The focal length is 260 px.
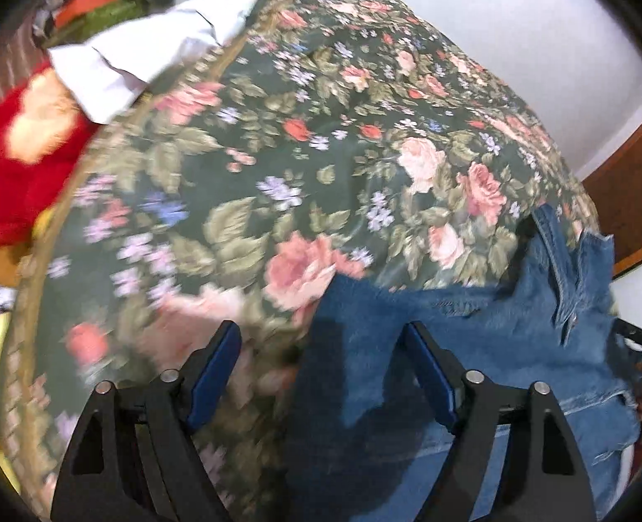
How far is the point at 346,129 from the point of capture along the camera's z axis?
0.193 metres

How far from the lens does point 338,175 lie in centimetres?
18.2

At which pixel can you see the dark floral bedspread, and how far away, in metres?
(301, 156), 0.177 metres

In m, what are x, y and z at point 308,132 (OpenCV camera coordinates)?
(-0.010, -0.102, 0.184)

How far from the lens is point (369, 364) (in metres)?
0.109

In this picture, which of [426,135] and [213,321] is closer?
[213,321]

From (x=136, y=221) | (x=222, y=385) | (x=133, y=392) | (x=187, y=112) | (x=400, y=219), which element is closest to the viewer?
(x=133, y=392)

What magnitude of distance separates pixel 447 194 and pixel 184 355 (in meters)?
0.213

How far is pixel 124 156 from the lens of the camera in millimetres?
108

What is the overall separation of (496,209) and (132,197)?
0.269m

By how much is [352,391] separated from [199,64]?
306 mm

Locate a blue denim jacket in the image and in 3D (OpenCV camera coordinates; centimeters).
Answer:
[468,343], at (7.8, 4.4, 11.4)

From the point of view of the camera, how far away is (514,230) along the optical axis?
0.590 feet

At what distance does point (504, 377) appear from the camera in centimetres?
9.7

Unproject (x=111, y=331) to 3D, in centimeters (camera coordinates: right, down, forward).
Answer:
(-9.4, 3.2, 8.3)

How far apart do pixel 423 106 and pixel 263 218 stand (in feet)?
0.741

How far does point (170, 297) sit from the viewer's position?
107 mm

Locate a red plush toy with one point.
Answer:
(27, 165)

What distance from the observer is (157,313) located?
0.100m

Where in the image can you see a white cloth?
(148, 52)

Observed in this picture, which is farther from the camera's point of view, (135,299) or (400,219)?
(400,219)
